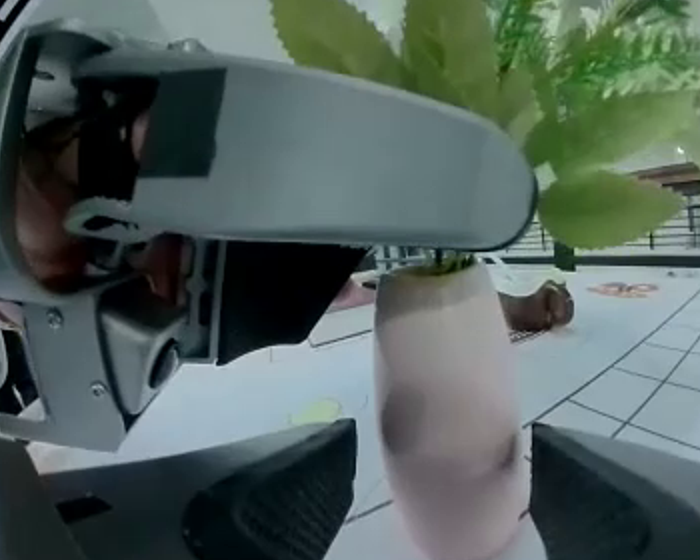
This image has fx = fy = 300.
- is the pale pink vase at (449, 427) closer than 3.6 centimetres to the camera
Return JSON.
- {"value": false}
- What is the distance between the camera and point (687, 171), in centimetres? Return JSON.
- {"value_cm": 36.9}
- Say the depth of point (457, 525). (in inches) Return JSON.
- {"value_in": 3.5}
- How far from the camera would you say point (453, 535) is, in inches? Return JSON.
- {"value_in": 3.6}
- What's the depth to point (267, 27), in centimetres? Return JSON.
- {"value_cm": 269.0}
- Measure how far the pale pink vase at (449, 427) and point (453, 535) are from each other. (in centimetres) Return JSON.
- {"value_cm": 5.3}
